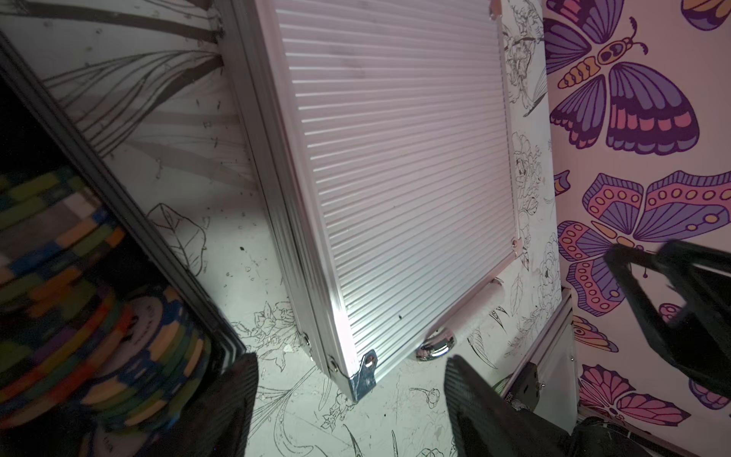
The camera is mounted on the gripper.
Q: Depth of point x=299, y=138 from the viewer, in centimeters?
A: Somewhere near 11.1 cm.
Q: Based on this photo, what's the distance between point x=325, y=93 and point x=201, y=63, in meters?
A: Around 0.079 m.
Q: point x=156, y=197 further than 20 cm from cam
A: no
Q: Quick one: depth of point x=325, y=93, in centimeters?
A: It's 11.8 cm away.
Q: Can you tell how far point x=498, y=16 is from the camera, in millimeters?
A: Roughly 205 mm from the viewpoint.
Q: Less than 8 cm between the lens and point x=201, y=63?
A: no
